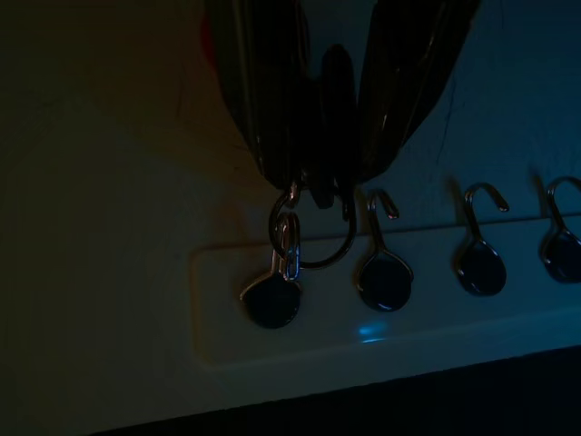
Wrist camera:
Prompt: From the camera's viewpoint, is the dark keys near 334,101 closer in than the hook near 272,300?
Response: Yes.

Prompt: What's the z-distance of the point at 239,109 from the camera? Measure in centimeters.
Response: Somewhere near 7.2 cm.

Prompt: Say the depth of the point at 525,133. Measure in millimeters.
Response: Roughly 154 mm.

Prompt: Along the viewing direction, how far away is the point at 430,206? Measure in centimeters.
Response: 14.3 cm or so.

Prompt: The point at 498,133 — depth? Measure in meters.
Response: It's roughly 0.152 m from the lens.

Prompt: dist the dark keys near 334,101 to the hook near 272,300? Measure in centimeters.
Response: 6.7 cm

